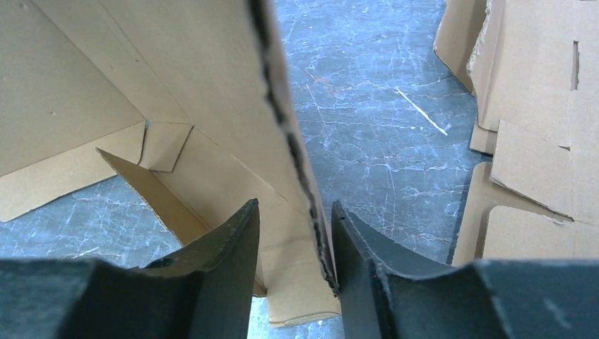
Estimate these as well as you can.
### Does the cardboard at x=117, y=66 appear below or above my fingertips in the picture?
Above.

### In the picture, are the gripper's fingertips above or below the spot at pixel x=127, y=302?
Above.

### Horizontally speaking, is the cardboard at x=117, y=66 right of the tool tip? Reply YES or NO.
NO

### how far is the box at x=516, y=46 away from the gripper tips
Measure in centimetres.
roughly 27.5 centimetres

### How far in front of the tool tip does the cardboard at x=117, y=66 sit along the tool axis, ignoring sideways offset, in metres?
Approx. 0.148 metres.

